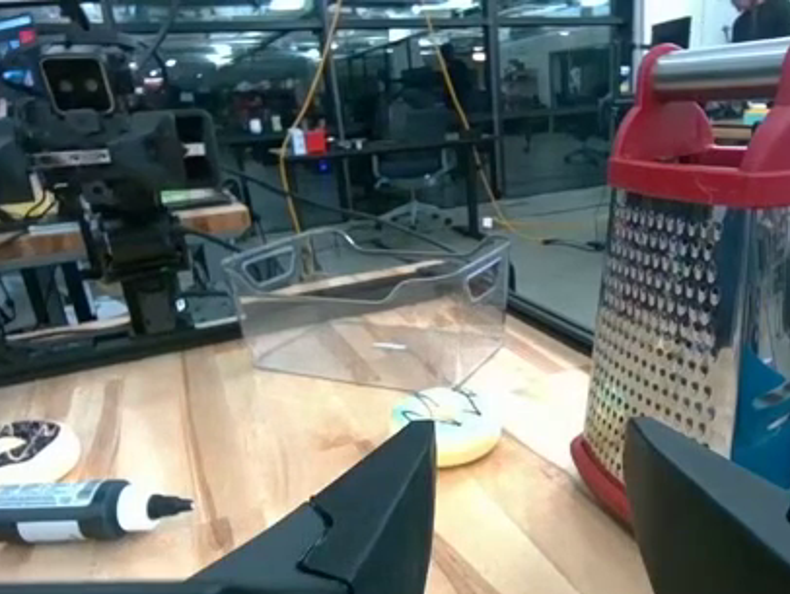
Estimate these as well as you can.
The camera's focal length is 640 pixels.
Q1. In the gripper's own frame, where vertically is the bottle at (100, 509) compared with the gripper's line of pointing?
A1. down by 0.160m

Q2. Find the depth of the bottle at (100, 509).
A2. 0.367m

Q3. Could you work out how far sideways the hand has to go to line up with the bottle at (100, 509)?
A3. left by 0.236m

